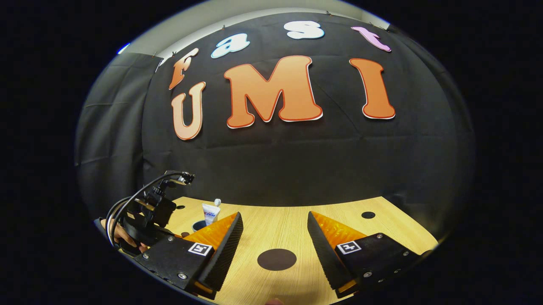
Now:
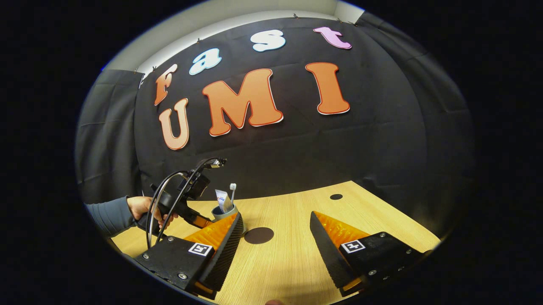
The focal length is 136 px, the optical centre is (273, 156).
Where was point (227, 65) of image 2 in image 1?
[256, 49]
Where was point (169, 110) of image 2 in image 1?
[183, 94]
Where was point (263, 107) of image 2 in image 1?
[298, 99]
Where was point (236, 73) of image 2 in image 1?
[266, 57]
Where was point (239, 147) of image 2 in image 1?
[262, 144]
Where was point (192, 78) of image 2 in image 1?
[214, 61]
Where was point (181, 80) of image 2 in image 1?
[201, 63]
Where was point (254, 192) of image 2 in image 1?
[271, 201]
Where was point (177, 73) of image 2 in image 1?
[197, 56]
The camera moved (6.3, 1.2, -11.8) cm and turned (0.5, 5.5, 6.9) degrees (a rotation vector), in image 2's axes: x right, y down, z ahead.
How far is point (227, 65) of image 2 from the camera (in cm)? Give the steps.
In image 1: (256, 49)
Lens distortion: too large to triangulate
Estimated depth ≈ 54.8 cm
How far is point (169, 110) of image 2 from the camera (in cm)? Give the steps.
In image 1: (183, 94)
Lens distortion: too large to triangulate
Estimated depth ≈ 65.2 cm
